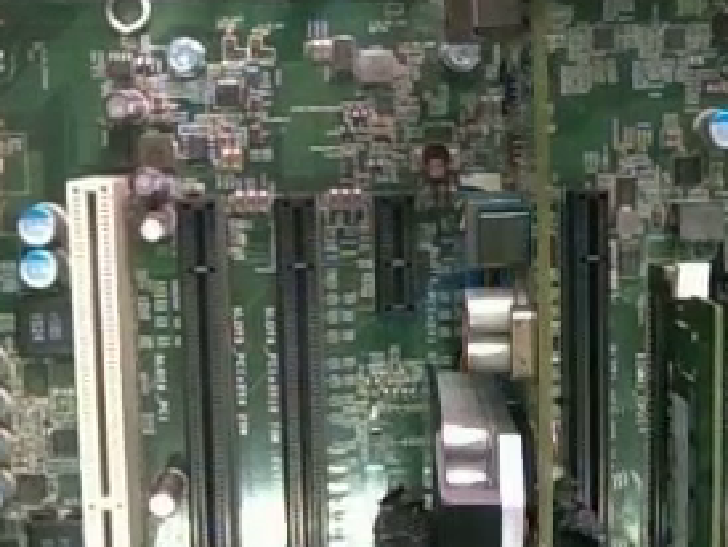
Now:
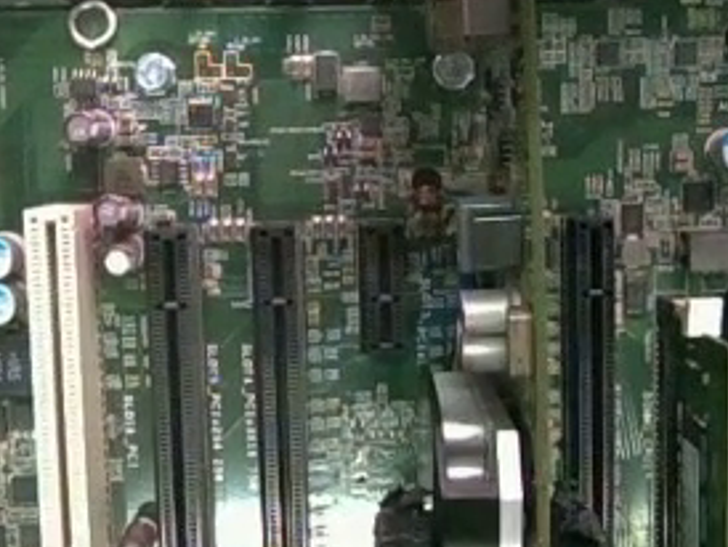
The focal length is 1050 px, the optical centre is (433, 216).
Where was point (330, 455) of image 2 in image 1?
[346, 410]
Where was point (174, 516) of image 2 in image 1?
[202, 466]
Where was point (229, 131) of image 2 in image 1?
[254, 109]
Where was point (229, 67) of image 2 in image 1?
[254, 51]
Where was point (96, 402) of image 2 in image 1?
[132, 359]
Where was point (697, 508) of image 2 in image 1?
[686, 456]
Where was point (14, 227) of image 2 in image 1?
[55, 197]
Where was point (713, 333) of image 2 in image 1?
[701, 294]
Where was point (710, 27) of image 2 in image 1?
[698, 15]
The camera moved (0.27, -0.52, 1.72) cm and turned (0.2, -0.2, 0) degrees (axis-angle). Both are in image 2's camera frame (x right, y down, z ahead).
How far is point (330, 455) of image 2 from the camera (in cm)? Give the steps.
Same point in image 1: (346, 410)
Lens distortion: small
With the camera's turn undone = (346, 410) rotated by (-0.2, 0.2, 0) degrees = (350, 414)
Disparity in y = 414 - 455 = -41 px
Pixels from centre = 414 - 216 = 198 px
Depth = (focal length × move down - pixels from centre × move ahead) / disparity = (1050 × (-0.52) - 198 × 1.72) / (-41) = (-546 - 340.56) / (-41) = -886.56 / (-41) = 21.6 cm
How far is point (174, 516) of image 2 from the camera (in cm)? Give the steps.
Same point in image 1: (202, 466)
Lens distortion: small
With the camera's turn undone = (202, 466) rotated by (-0.2, 0.2, 0) degrees = (206, 470)
Disparity in y = 470 - 516 = -46 px
Pixels from centre = 470 - 216 = 254 px
Depth = (focal length × move down - pixels from centre × move ahead) / disparity = (1050 × (-0.52) - 254 × 1.72) / (-46) = (-546 - 436.88) / (-46) = -982.88 / (-46) = 21.4 cm
